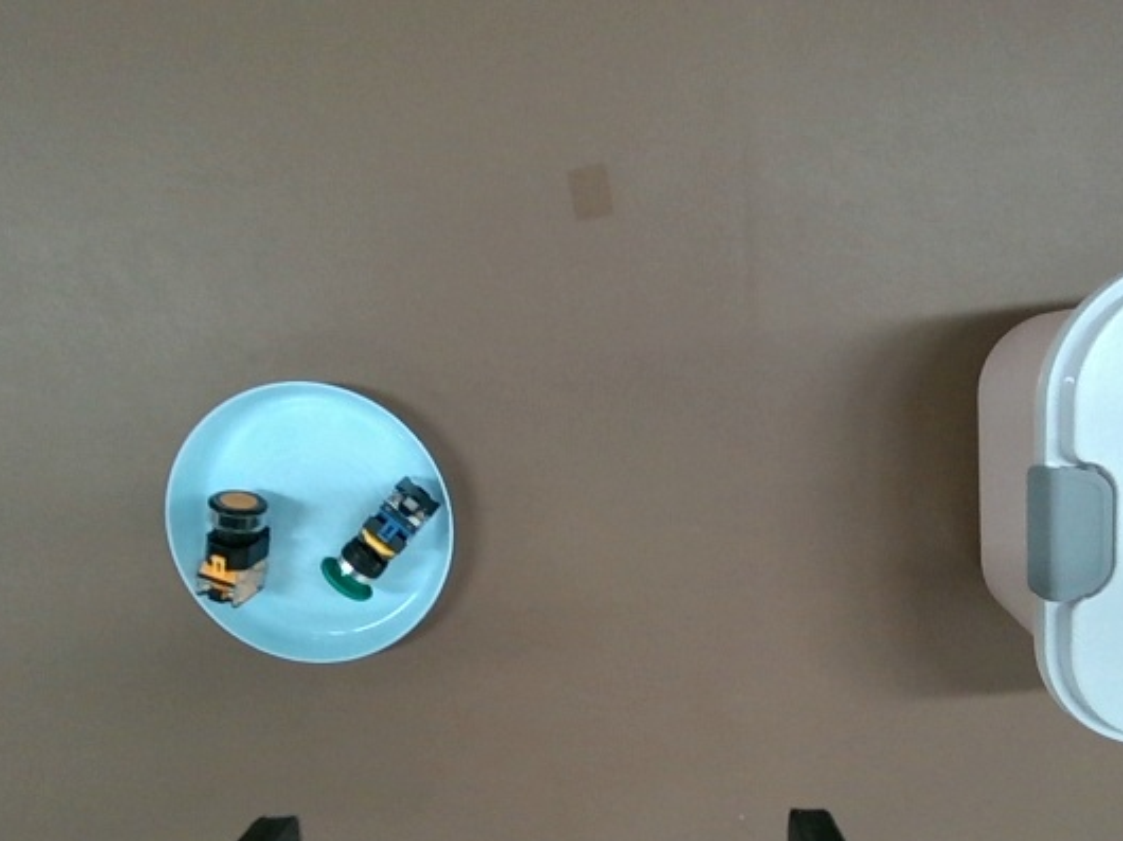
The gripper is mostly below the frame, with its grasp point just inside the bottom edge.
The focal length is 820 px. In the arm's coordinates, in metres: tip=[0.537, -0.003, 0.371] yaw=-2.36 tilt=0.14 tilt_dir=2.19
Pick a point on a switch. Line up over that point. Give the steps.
Switch: at (236, 541)
Going straight down, the gripper lands at: (599, 480)
Error right in the image ≈ -0.227 m
Error up in the image ≈ -0.028 m
Image right, in the arm's axes = (cos(yaw), sin(yaw)) = (cos(-2.36), sin(-2.36)) = (-0.710, -0.704)
Image up, in the arm's axes = (-sin(yaw), cos(yaw)) = (0.704, -0.710)
Move = error right × image right + error up × image up = -0.227 × (-0.710, -0.704) + (-0.028) × (0.704, -0.710) = (0.141, 0.180) m
Target = tip + move = (0.537, -0.003) + (0.141, 0.180) = (0.678, 0.177) m
Length of the move = √(0.141² + 0.180²) = 0.229 m
Lined up before the move (within 0.02 m)? 0.229 ≥ 0.02, so no
